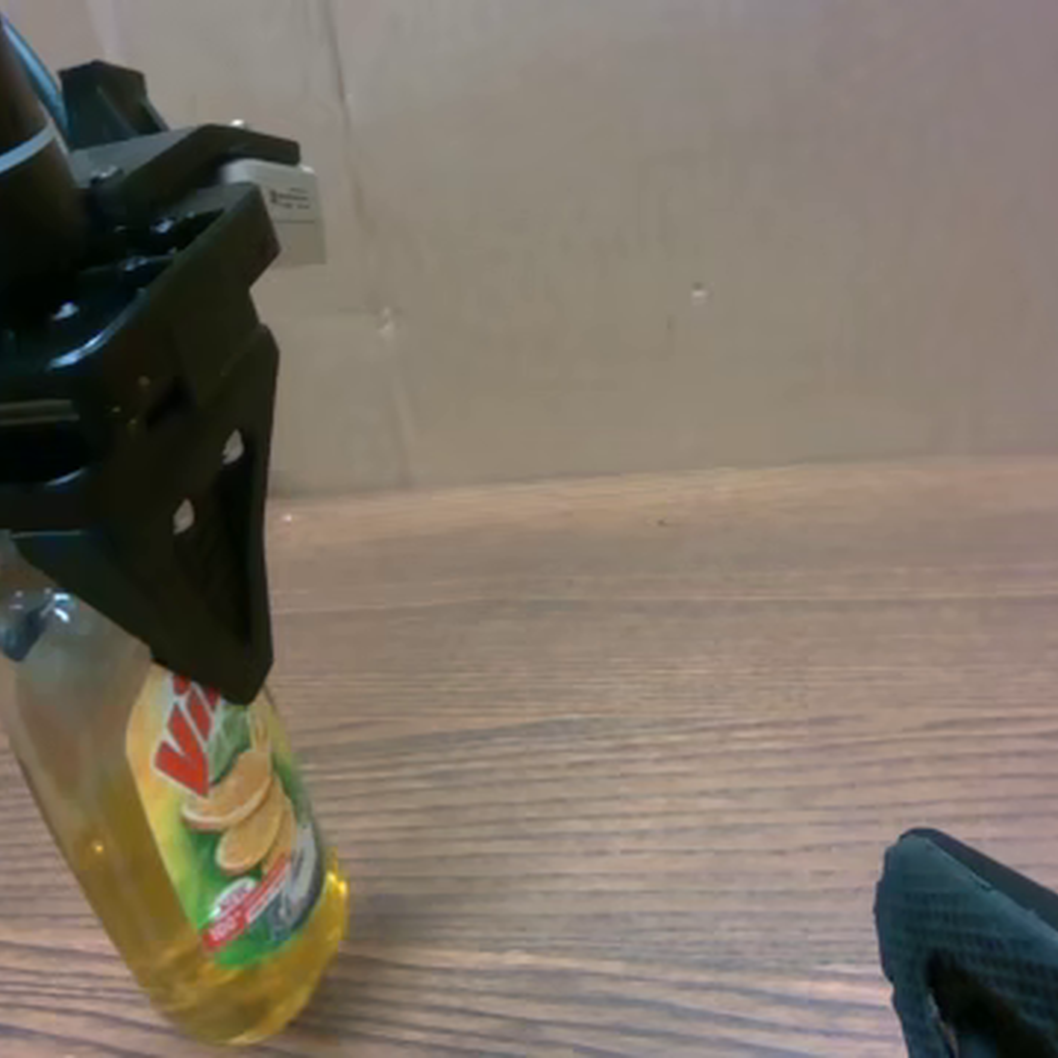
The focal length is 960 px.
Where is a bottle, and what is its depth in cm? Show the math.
Position in the image: (160, 774)
Opposite edges: (48, 826), (274, 713)
Size in the image = sqrt((274 - 48)**2 + (826 - 713)**2) = 253 px
Actual size ~ 5.5 cm
Depth = focal length * actual size / size in the image = 960 * 5.5 / 253 = 20.9 cm
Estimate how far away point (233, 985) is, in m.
0.228
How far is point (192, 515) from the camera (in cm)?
18.2
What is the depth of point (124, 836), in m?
0.203
